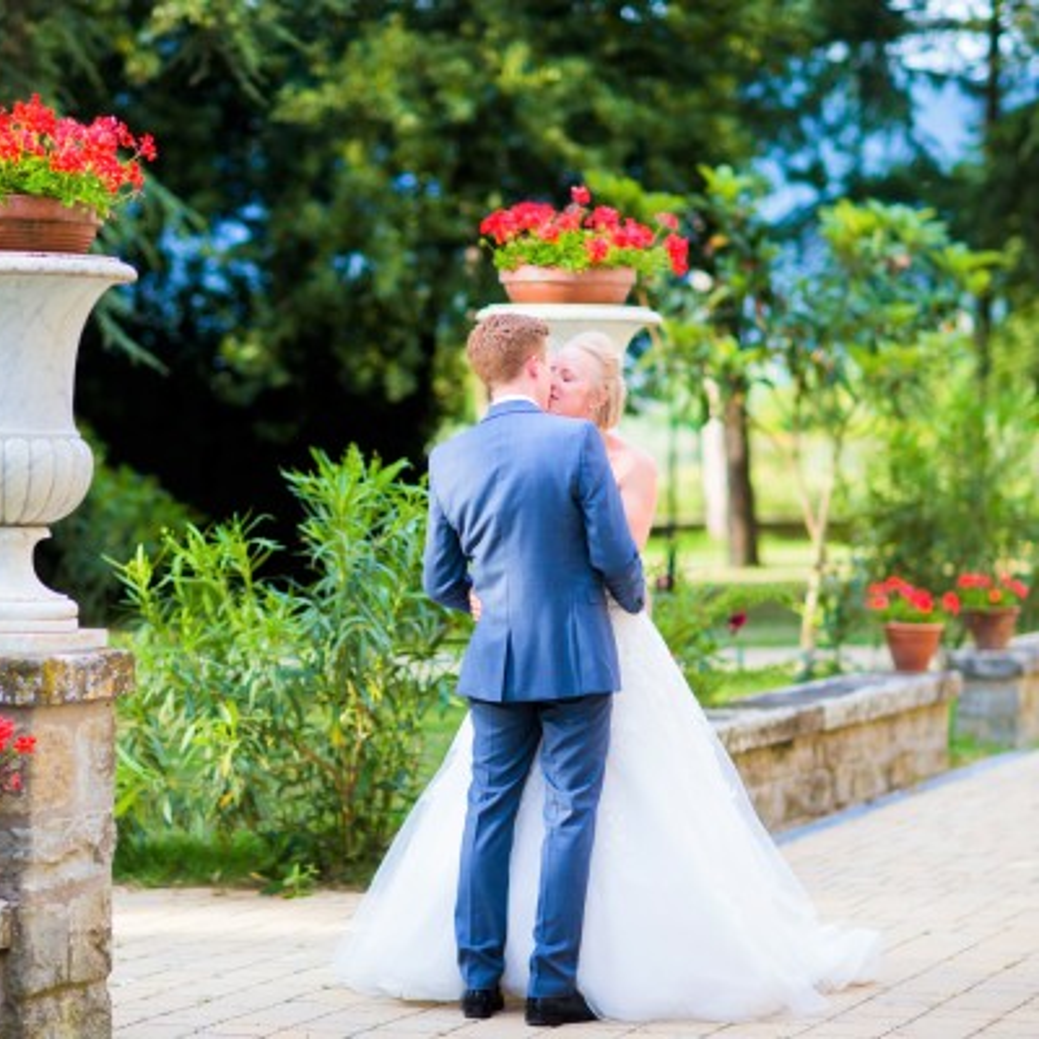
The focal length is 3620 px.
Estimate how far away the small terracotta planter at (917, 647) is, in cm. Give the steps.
Edges: (884, 630), (943, 630)
Physical span ≈ 30.7 cm
Span in the image = 943 − 884 = 59 px
Depth = focal length × physical span ÷ span in the image = 3620 × 30.7 ÷ 59 = 1883.6 cm
